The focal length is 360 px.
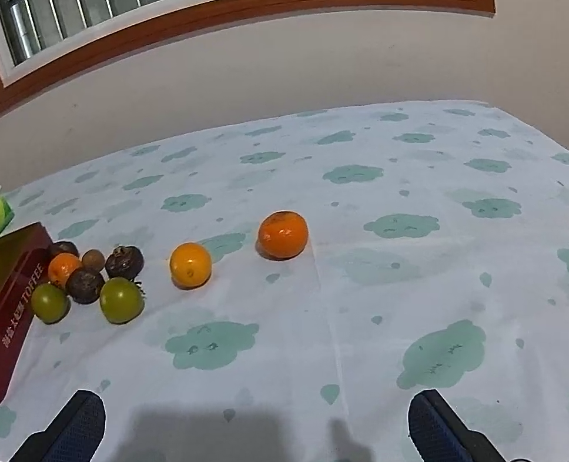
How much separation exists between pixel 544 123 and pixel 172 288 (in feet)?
3.672

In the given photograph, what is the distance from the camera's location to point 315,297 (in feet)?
0.863

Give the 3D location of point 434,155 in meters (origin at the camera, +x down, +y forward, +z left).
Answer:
(-0.107, 0.455, -0.201)

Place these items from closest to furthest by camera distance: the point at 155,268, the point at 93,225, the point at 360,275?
the point at 360,275 < the point at 155,268 < the point at 93,225

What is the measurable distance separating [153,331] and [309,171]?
281mm

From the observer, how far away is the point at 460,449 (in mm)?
69

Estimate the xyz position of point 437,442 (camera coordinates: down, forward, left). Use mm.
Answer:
(56, 80, -43)

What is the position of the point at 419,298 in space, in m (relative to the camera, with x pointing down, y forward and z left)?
(0.046, 0.245, -0.098)

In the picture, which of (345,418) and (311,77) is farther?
(311,77)

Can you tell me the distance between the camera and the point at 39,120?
2.848 ft

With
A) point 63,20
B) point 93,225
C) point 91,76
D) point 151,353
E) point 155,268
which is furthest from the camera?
point 63,20

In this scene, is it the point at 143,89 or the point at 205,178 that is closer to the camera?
the point at 205,178

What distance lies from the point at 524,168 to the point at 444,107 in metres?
0.299

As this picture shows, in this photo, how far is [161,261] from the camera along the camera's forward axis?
13.14 inches

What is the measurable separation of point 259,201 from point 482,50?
81.9cm

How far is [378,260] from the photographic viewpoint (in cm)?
28.7

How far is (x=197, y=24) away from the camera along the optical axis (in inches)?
30.20

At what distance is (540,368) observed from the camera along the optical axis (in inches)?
6.90

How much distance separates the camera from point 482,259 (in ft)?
0.882

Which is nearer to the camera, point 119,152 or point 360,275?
point 360,275

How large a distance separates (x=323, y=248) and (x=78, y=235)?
1.055 ft

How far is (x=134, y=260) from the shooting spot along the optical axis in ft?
1.041

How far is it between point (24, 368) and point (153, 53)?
0.816 m
